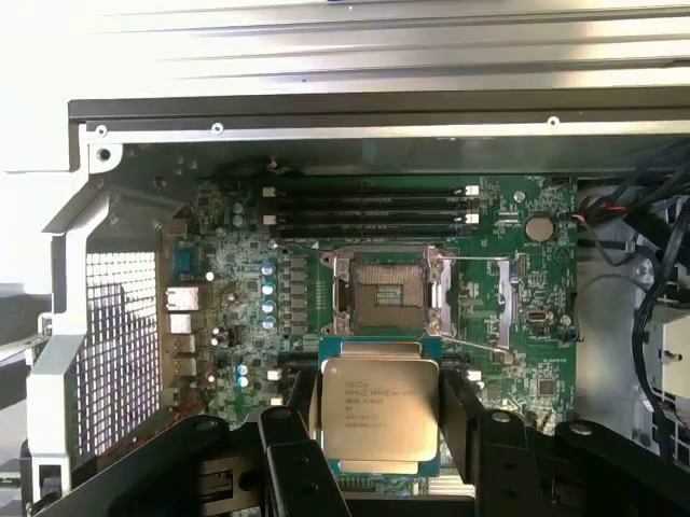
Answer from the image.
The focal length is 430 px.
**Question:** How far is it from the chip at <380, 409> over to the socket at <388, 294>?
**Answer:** 19.1 centimetres

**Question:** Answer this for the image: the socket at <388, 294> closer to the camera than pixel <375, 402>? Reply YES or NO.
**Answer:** NO

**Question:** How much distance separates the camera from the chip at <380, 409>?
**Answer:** 13.8 centimetres

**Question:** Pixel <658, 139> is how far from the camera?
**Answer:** 18.8 centimetres

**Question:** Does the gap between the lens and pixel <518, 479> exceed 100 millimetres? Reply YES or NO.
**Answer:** NO

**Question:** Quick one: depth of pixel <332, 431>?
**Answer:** 13.9 centimetres

